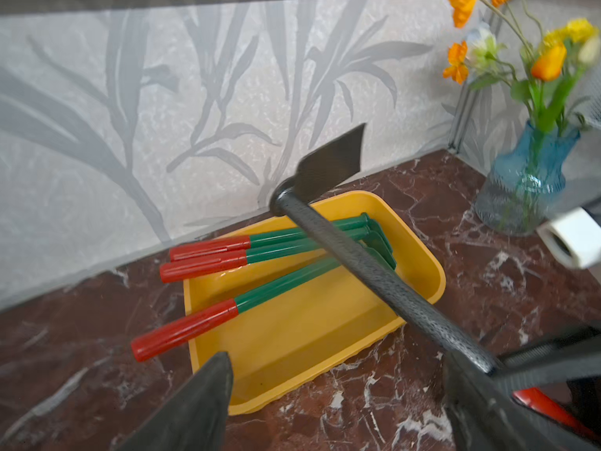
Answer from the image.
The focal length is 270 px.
My fingers vs the storage box at (329,327): how far apart, left to right in cm? Answer in JSON. Count left as positive. Answer: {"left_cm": 1.2}
how far ahead of the gripper tips is the storage box at (329,327) along its axis
Use cm. Answer in JSON. Answer: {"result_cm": 22.7}
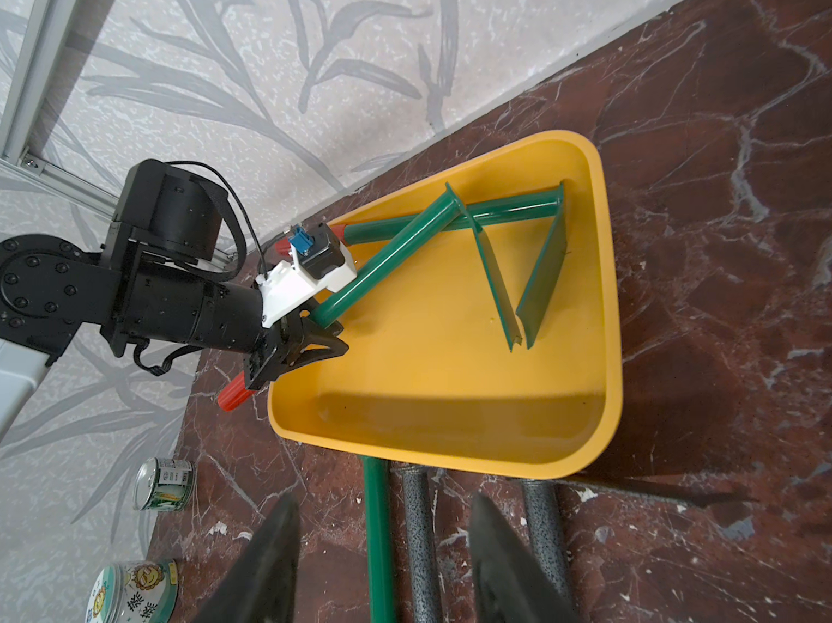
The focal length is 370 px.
My fingers vs the small hoe at (396,253): how far apart, left to right in cm? Answer in JSON. Count left as positive. Answer: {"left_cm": -1.1}
how far ahead of the gripper tips is the small hoe at (396,253) along its axis
Use cm. Answer in JSON. Answer: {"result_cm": 25.4}
